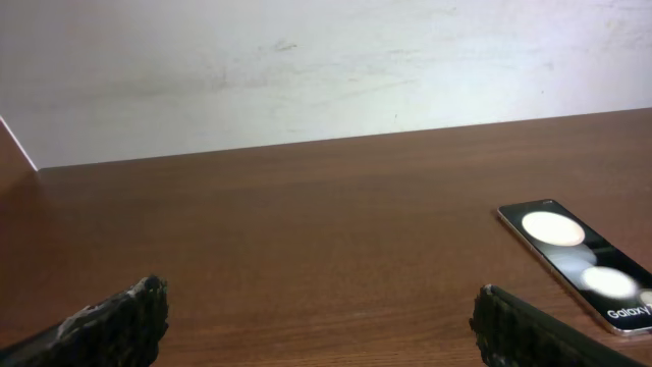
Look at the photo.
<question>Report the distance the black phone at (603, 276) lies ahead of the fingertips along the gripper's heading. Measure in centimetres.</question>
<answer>Still 15.4 cm.</answer>
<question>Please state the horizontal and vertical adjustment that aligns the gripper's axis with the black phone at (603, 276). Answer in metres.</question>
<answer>You'd move 0.245 m to the right and 0.128 m down.</answer>
